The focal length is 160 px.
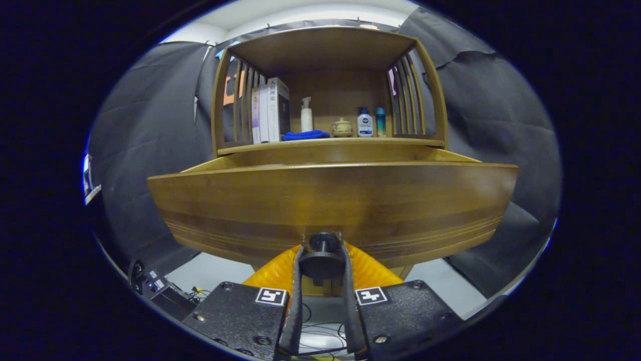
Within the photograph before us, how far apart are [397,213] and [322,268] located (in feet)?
0.284

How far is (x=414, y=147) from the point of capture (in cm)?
32.6

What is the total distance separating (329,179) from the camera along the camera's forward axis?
5.05 inches

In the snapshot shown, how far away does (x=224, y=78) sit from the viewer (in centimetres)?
28.0

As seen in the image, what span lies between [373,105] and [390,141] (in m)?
0.386

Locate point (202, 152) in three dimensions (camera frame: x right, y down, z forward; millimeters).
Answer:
(-875, -252, 882)

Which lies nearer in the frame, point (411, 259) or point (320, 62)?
point (411, 259)

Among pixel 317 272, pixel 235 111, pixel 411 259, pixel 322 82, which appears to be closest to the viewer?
pixel 317 272

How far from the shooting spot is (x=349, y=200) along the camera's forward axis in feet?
0.440

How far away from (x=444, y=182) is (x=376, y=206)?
0.245 feet

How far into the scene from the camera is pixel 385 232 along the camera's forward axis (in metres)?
0.143

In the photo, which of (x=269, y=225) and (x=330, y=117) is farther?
(x=330, y=117)

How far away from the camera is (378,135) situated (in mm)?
602

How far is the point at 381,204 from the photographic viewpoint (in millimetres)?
134

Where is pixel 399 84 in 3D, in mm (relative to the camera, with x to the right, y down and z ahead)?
(265, -403, 423)

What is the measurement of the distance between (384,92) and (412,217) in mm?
652

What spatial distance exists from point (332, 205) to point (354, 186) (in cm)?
2.6

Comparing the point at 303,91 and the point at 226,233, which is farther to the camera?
the point at 303,91

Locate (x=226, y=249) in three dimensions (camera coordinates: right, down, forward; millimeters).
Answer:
(-127, 98, 160)

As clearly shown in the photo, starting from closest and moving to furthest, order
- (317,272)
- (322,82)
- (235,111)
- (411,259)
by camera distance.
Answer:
(317,272), (411,259), (235,111), (322,82)

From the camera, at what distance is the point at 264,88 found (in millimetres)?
432

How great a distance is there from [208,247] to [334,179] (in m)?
0.205

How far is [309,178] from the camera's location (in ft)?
0.423
